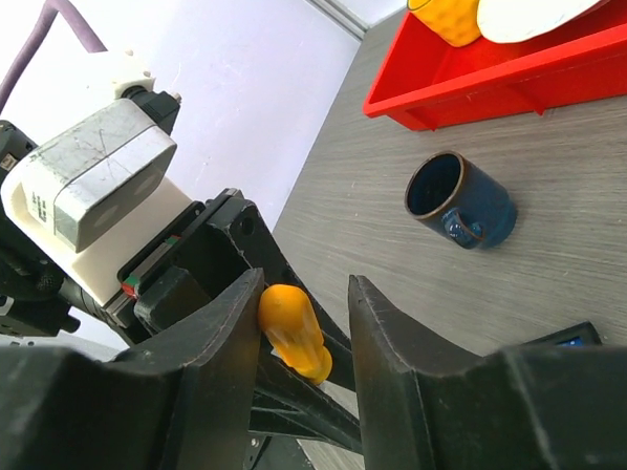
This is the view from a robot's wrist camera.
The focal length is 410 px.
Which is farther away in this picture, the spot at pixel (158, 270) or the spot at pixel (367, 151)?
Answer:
spot at pixel (367, 151)
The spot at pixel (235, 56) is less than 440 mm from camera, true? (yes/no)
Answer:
no
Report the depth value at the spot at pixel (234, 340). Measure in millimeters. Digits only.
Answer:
93
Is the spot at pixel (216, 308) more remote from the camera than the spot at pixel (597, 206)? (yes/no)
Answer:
no
